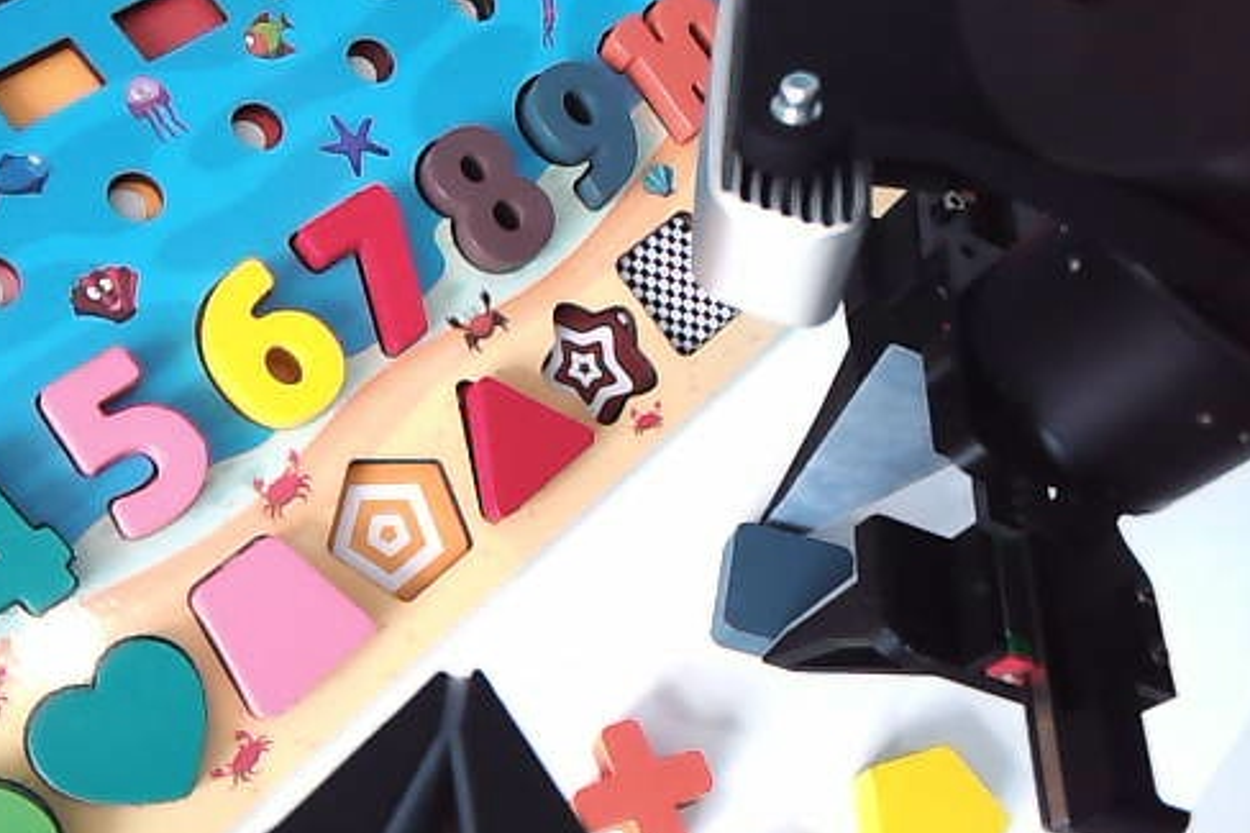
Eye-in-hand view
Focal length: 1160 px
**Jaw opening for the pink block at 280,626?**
3.6 centimeters

